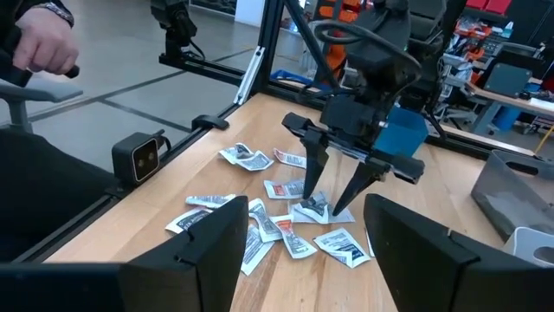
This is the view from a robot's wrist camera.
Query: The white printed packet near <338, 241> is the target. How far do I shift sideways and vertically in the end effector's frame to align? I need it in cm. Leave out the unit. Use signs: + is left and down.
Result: [-5.6, 15.0]
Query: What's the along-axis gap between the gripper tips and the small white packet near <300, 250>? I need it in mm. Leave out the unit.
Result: 147
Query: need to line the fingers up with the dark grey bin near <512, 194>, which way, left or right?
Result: right
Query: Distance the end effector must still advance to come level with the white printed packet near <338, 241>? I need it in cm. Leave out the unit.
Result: 17.2
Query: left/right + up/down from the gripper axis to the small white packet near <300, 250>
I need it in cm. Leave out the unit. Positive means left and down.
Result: [-1.1, 14.1]
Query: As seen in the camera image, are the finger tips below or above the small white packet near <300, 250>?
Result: above
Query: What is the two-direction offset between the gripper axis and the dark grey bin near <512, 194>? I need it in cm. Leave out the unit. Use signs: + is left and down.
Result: [-31.4, 13.2]
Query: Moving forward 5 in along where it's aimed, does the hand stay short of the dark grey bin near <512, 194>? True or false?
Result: true
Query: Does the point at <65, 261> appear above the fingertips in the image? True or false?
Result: false
